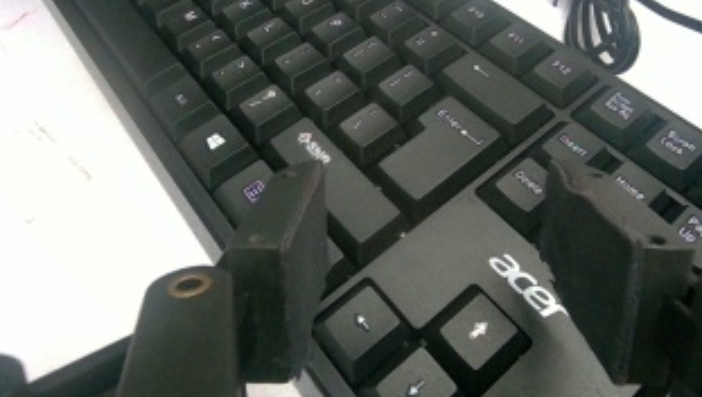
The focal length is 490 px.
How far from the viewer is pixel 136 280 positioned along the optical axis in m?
0.150

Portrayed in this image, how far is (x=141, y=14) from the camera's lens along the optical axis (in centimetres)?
19.8

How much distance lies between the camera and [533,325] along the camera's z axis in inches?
4.43

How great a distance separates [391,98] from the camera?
14.9 cm

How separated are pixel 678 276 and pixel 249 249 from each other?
6.1cm

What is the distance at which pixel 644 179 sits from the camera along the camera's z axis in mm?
125

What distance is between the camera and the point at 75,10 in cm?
20.5

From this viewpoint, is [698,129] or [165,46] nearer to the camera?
[698,129]

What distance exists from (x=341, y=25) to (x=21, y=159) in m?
0.123

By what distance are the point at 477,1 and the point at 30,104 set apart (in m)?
0.175

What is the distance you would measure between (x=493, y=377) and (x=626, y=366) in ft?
0.136

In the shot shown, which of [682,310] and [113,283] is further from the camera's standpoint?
[113,283]

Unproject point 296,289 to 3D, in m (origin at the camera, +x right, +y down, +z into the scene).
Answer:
(-0.008, 0.014, 0.079)

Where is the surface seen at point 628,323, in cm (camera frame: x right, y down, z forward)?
(4.0, 1.8, 6.9)

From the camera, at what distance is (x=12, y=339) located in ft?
0.472

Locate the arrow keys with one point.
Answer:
(416, 386)

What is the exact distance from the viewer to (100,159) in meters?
0.178
